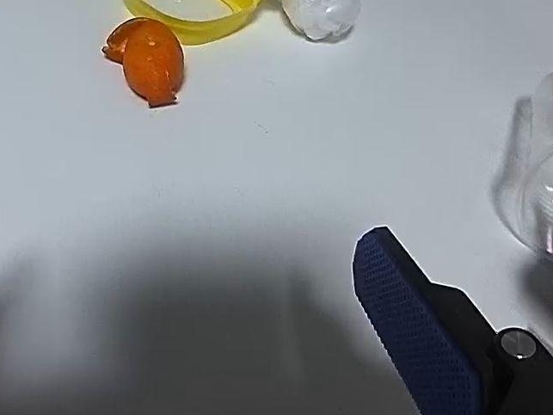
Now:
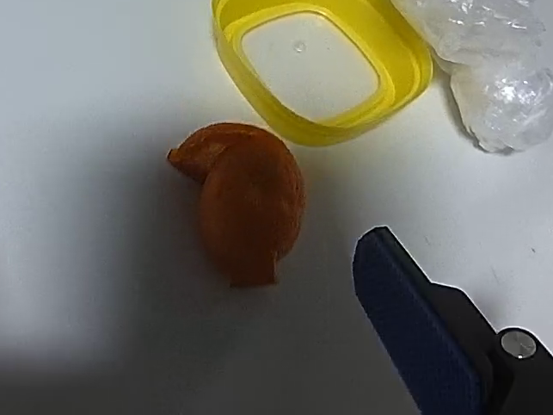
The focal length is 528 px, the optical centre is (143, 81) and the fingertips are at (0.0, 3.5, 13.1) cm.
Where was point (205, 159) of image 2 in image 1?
[122, 43]
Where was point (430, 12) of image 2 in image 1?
out of view
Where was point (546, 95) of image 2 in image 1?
out of view
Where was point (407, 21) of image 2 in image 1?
out of view
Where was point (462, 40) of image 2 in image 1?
out of view
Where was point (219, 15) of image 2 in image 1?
out of view
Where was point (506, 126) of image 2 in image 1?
[315, 15]
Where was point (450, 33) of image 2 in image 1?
out of view
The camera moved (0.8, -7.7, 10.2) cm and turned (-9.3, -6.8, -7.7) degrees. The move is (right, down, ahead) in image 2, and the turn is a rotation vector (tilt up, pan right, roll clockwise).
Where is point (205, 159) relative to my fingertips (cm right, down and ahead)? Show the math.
In image 1: (122, 43)
Lens distortion: small
Without the rotation = (122, 43) rotated by (9.3, 6.8, 7.7) degrees = (196, -43)
Shift in y = -43 - 159 = -202 px
Pixels from centre = -43 - 81 = -124 px
Depth = (focal length * move down - pixels from centre * move ahead) / shift = (528 * (-7.7) - (-124) * 10.2) / (-202) = (-4065.6 - (-1264.8)) / (-202) = -2800.8 / (-202) = 13.9 cm
Right of the camera = (x - centre x) * depth / focal length = (205 - 143) * 13.9 / 528 = 1.6 cm
Down from the camera = (y - centre y) * depth / focal length = (159 - 81) * 13.9 / 528 = 2.1 cm
From the fingertips = (right, down, depth) - fingertips = (1.6, 2.1, 13.9) - (0.0, 3.5, 13.1) = (1.6, -1.4, 0.8) cm
If I closed now, would that point be between the fingertips? maybe
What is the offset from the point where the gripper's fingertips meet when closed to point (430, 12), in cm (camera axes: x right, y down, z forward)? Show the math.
In image 1: out of view, so can't triangulate
Estimated depth: about 14.8 cm
Right of the camera: about 9.0 cm
Down from the camera: about -2.2 cm
From the fingertips = (right, down, depth) - fingertips = (9.0, -2.2, 14.8) - (0.0, 3.5, 13.1) = (9.0, -5.7, 1.7) cm
If I closed now, would that point be between the fingertips? no
